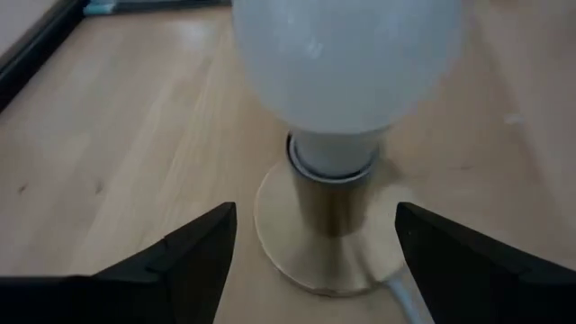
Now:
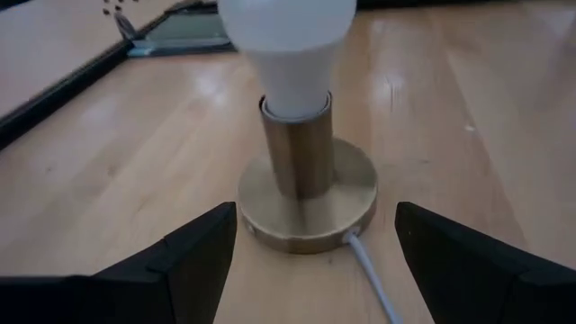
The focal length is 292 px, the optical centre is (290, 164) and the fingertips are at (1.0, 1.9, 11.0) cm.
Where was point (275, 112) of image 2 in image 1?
[307, 161]
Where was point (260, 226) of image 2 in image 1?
[286, 271]
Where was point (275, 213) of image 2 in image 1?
[302, 254]
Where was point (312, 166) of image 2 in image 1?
[350, 214]
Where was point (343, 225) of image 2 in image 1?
[381, 273]
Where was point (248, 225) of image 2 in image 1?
[273, 266]
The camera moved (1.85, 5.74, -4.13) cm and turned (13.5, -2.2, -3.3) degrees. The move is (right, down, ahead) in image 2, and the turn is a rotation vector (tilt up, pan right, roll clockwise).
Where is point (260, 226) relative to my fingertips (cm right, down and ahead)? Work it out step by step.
Same point in image 1: (286, 271)
Lens distortion: small
Corrected for the turn = (286, 271) rotated by (-13.5, 2.2, 3.3) degrees = (288, 358)
Disparity in y = 358 - 226 = 132 px
Pixels from centre = 358 - 164 = 194 px
Depth = (focal length * move down - pixels from centre * move ahead) / disparity = (292 * 5.74 - 194 * (-4.13)) / 132 = (1676.08 - (-801.22)) / 132 = 2477.3 / 132 = 18.8 cm
Right of the camera = (x - centre x) * depth / focal length = (260 - 290) * 18.8 / 292 = -1.9 cm
Down from the camera = (y - centre y) * depth / focal length = (226 - 164) * 18.8 / 292 = 4.0 cm
Offset = (right, down, depth) - fingertips = (-1.9, 4.0, 18.8) - (1.0, 1.9, 11.0) = (-2.9, 2.1, 7.8) cm
Between the fingers? no
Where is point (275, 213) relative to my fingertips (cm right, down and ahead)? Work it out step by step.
Same point in image 1: (302, 254)
Lens distortion: small
Corrected for the turn = (302, 254) rotated by (-13.5, 2.2, 3.3) degrees = (307, 338)
Disparity in y = 338 - 213 = 125 px
Pixels from centre = 338 - 164 = 174 px
Depth = (focal length * move down - pixels from centre * move ahead) / disparity = (292 * 5.74 - 174 * (-4.13)) / 125 = (1676.08 - (-718.62)) / 125 = 2394.7 / 125 = 19.2 cm
Right of the camera = (x - centre x) * depth / focal length = (275 - 290) * 19.2 / 292 = -1.0 cm
Down from the camera = (y - centre y) * depth / focal length = (213 - 164) * 19.2 / 292 = 3.2 cm
Offset = (right, down, depth) - fingertips = (-1.0, 3.2, 19.2) - (1.0, 1.9, 11.0) = (-2.0, 1.3, 8.2) cm
Between the fingers? no
